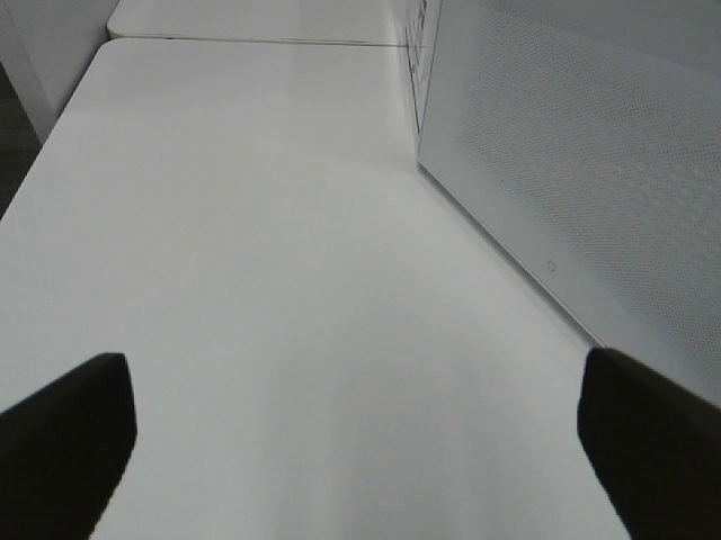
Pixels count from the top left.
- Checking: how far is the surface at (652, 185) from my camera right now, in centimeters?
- Depth: 31.0 centimeters.
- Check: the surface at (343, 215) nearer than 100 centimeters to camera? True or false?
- true
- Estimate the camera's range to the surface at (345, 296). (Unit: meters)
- Maybe 0.430 meters.
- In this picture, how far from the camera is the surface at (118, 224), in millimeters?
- I'd say 475 millimeters.
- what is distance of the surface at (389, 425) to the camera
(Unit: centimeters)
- About 35.9 centimeters.
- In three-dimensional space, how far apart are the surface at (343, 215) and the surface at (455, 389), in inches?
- Estimated: 7.3 inches.
